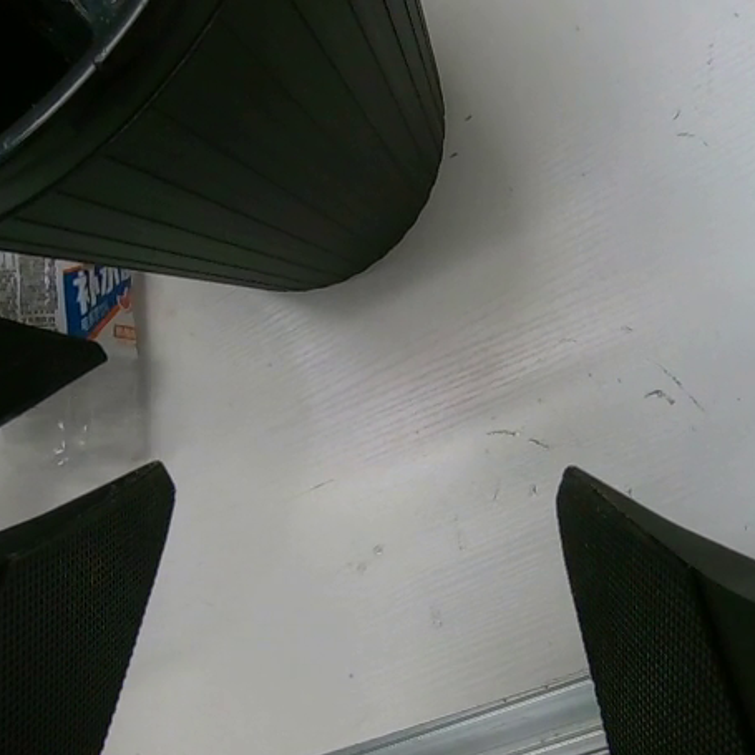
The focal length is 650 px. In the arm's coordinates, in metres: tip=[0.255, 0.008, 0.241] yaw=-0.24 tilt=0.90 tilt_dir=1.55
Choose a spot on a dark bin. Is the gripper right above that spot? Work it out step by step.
Dark bin: pixel (244, 141)
Spot straight below the gripper: (488, 432)
Gap right in the image ≈ -0.042 m
Gap up in the image ≈ 0.090 m
Image right, in the arm's axes = (cos(yaw), sin(yaw)) = (cos(-0.24), sin(-0.24)) = (0.971, -0.238)
Image up, in the arm's axes = (-sin(yaw), cos(yaw)) = (0.238, 0.971)
Move = gap right · image right + gap up · image up = -0.042 · (0.971, -0.238) + 0.090 · (0.238, 0.971) = (-0.019, 0.097) m
Goal = tip + move = (0.255, 0.008) + (-0.019, 0.097) = (0.236, 0.105) m
Distance to move = √((-0.019)² + 0.097²) = 0.099 m
Lined up (within 0.02 m)? 0.099 ≥ 0.02, so no
